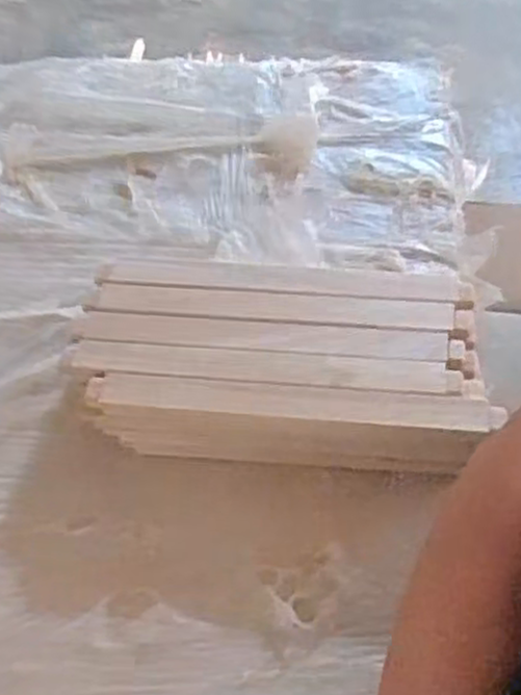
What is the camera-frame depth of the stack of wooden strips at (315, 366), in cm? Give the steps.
Edge pixels: (69, 355), (483, 379)
Real size across the view ≈ 35.1 cm
Size in the image = sqrt((483 - 69)^2 + (379 - 355)^2) = 415 px
Focal length ≈ 810 px
Depth = focal length * real size / size in the image = 810 * 35.1 / 415 = 68.5 cm
